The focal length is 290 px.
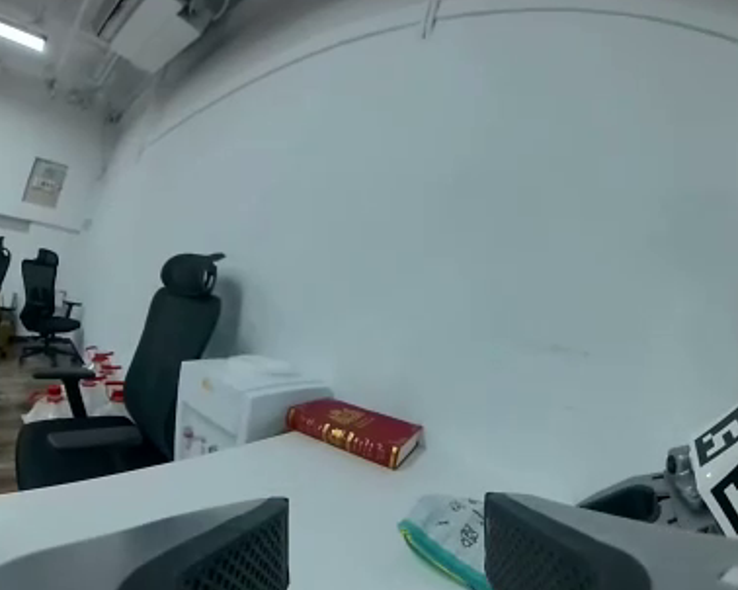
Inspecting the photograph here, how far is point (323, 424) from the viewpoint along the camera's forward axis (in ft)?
1.907

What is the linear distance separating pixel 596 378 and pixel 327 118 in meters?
1.166

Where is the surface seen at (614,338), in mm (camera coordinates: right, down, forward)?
(505, 72, 493)

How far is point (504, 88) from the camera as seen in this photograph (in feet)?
2.385

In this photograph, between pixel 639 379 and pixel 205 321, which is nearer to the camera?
pixel 639 379

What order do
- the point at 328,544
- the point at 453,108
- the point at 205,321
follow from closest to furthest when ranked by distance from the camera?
the point at 328,544
the point at 453,108
the point at 205,321

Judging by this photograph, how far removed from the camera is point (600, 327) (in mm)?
513

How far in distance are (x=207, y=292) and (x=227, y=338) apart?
0.719 feet

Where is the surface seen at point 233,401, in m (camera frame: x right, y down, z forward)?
(-0.289, 0.214, 0.569)

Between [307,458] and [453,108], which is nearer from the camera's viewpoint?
[307,458]

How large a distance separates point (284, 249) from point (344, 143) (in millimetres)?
407

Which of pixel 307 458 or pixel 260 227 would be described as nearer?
pixel 307 458

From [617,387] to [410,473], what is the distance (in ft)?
1.531

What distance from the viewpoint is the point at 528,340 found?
583 mm

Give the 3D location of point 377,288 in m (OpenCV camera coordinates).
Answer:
(0.023, -0.019, 0.797)

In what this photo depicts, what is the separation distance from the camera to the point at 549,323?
1.863 ft

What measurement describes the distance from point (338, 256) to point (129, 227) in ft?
7.126

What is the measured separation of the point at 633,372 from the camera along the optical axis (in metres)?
0.458

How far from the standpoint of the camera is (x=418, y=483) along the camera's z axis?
46.3 centimetres

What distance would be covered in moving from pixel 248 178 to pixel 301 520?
4.167 ft

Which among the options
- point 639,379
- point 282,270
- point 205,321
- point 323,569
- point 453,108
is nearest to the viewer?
point 323,569

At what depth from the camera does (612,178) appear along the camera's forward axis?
552 millimetres

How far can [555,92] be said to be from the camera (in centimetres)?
65.3
